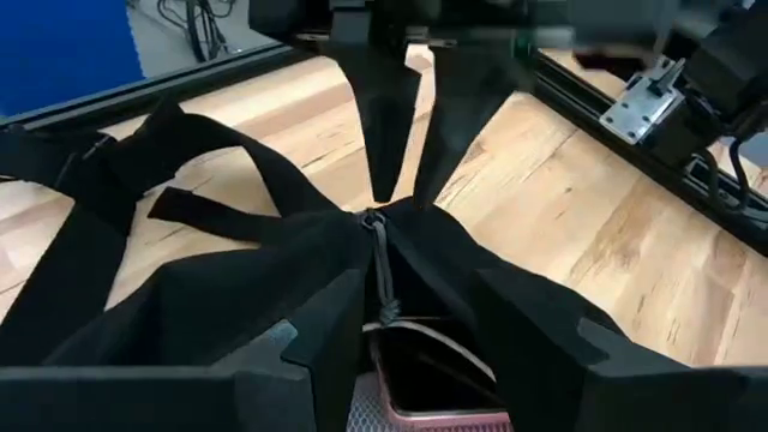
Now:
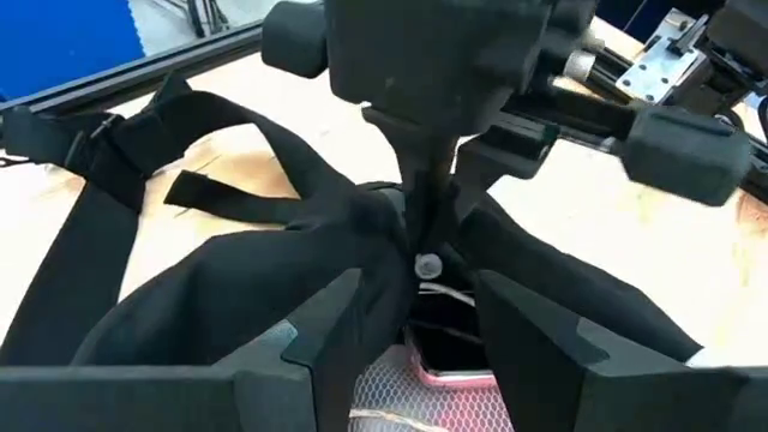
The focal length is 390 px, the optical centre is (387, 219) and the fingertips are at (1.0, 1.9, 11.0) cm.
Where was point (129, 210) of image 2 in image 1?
[117, 231]
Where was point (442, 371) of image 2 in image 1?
[411, 412]
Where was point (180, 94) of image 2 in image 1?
[173, 116]
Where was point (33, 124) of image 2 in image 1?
[25, 144]
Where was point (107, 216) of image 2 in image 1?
[94, 237]
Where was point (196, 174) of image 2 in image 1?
[181, 190]
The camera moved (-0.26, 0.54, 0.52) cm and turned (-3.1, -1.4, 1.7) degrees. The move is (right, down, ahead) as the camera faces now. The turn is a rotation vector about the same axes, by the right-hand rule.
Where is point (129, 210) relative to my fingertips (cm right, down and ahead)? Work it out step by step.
Match in image 1: (117, 231)
Lens distortion: small
Corrected for the turn = (117, 231) rotated by (3.1, 1.4, -1.7) degrees = (131, 218)
Disparity in y = 218 - 210 = 8 px, too small to triangulate
Depth by eye: about 26.2 cm
Right of the camera: about -17.6 cm
Down from the camera: about -0.6 cm
From the fingertips = (right, down, depth) - fingertips = (-17.6, -0.6, 26.2) - (1.0, 1.9, 11.0) = (-18.6, -2.5, 15.2) cm
If I closed now, would that point be between the fingertips? no
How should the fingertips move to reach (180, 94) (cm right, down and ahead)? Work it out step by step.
Match in image 1: (173, 116)
Lens distortion: small
Corrected for the turn = (173, 116) rotated by (3.1, 1.4, -1.7) degrees = (179, 101)
Disparity in y = 101 - 94 = 7 px, too small to triangulate
Depth by eye: about 28.2 cm
Right of the camera: about -15.1 cm
Down from the camera: about -9.2 cm
From the fingertips = (right, down, depth) - fingertips = (-15.1, -9.2, 28.2) - (1.0, 1.9, 11.0) = (-16.1, -11.1, 17.2) cm
If I closed now, would that point be between the fingertips? no
